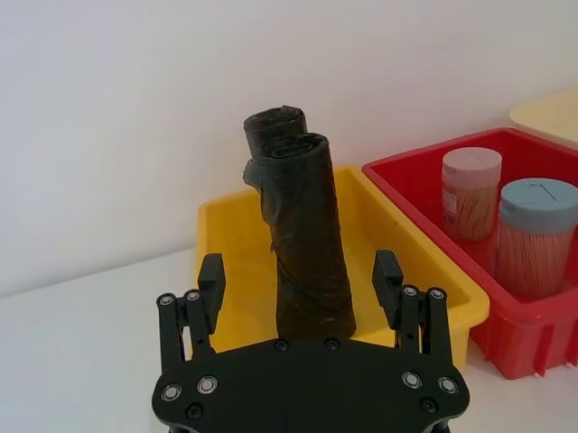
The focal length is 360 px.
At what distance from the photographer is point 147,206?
0.413 m

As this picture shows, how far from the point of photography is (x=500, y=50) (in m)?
0.396

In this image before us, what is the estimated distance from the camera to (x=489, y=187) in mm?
321

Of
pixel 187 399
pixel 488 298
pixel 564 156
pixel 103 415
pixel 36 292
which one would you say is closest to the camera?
pixel 187 399

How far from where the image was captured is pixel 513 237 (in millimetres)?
268

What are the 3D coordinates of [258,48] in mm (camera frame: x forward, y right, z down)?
(344, -29, -165)

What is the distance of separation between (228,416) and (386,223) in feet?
0.823

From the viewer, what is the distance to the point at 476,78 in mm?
410

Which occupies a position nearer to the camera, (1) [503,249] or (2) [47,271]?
(1) [503,249]

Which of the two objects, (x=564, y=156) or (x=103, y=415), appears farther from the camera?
(x=564, y=156)

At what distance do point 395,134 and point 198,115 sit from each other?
0.230 meters

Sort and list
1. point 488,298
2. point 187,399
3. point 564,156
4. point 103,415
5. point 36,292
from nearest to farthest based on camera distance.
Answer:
point 187,399, point 488,298, point 103,415, point 564,156, point 36,292

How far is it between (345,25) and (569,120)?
324 millimetres

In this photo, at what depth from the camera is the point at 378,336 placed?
0.707 ft

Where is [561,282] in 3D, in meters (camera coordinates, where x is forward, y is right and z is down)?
(0.279, 0.217, 0.052)

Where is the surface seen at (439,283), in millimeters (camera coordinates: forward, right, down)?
(243, 104, 45)

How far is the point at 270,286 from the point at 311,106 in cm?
19.6

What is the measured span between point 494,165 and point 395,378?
10.76 inches

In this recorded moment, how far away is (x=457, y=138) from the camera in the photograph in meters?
0.415

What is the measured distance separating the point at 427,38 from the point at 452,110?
9.5 centimetres

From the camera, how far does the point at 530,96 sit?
1.436ft

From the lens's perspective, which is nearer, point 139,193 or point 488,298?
point 488,298

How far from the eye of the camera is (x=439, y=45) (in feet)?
1.247
